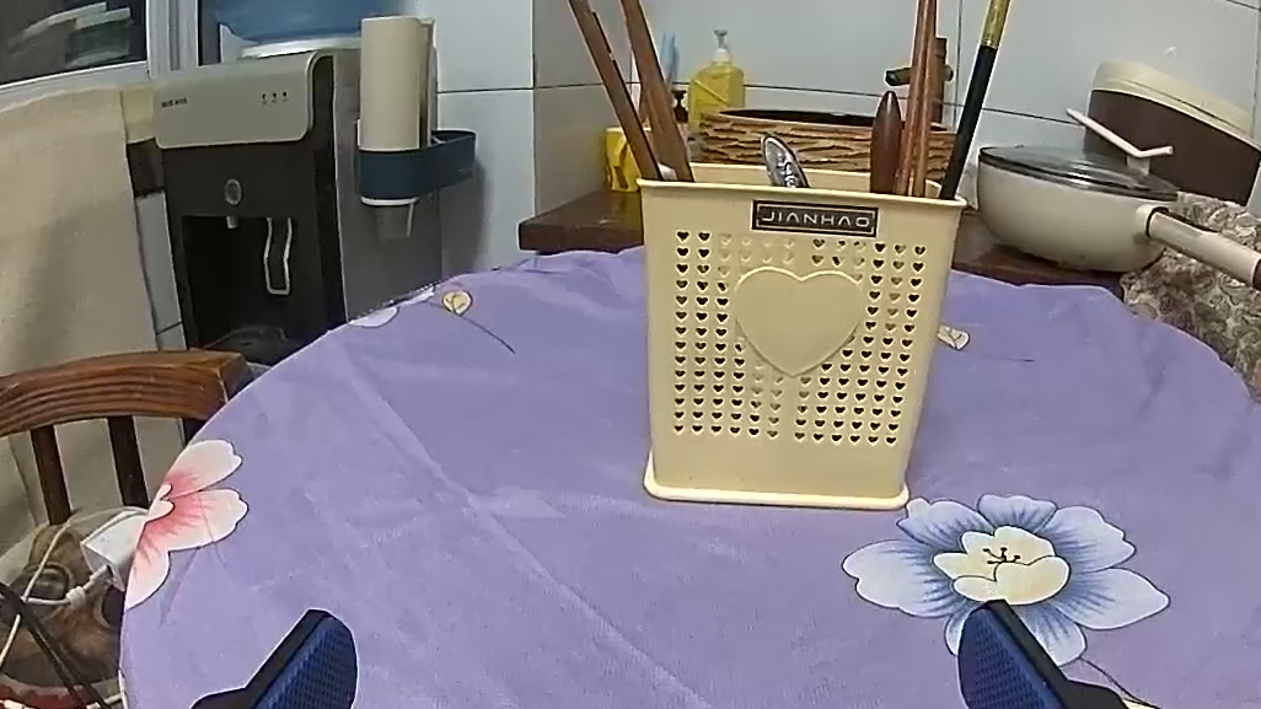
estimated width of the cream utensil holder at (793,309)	131 millimetres
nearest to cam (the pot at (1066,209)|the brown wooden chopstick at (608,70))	The brown wooden chopstick
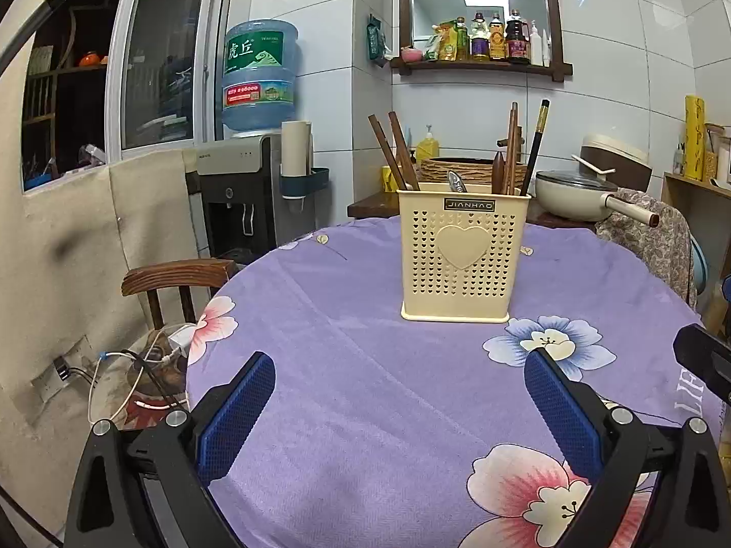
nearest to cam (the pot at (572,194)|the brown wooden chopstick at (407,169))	The brown wooden chopstick
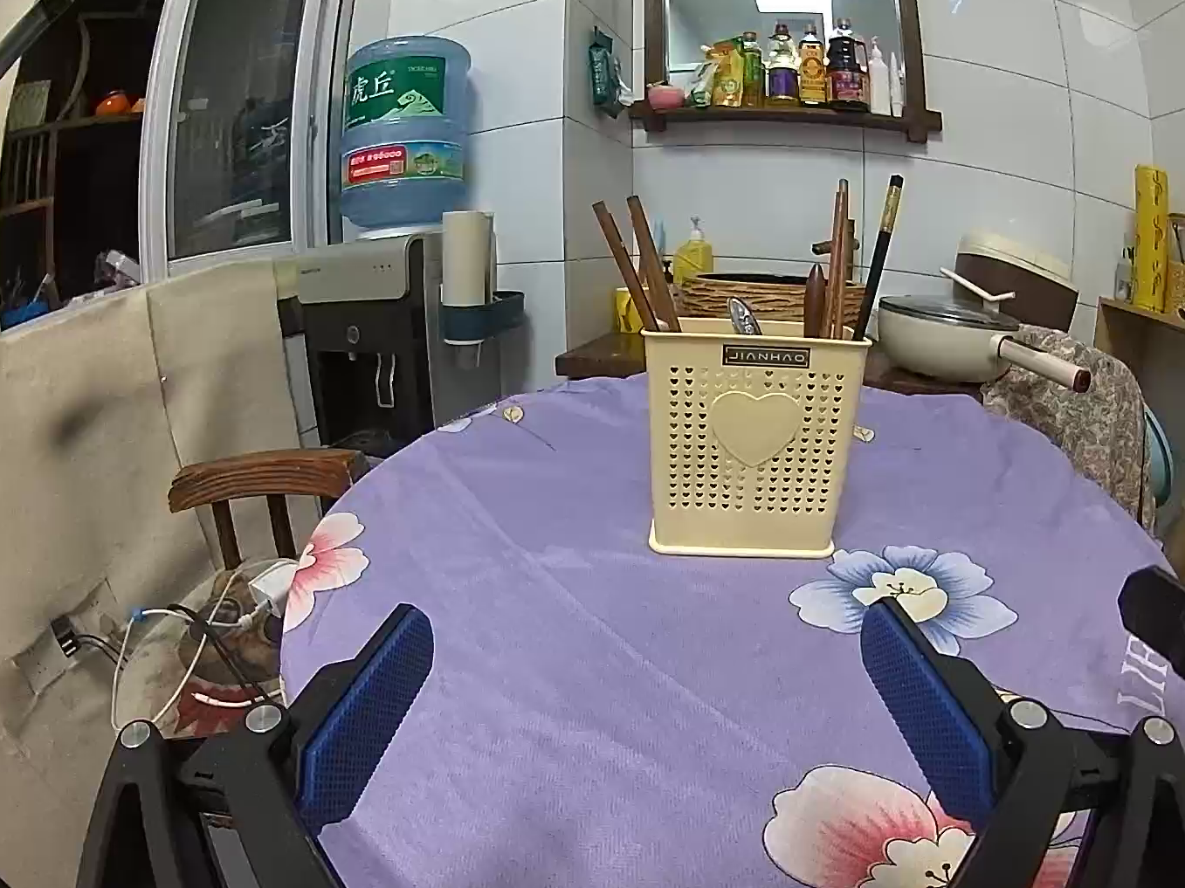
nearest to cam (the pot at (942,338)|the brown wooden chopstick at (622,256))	The brown wooden chopstick
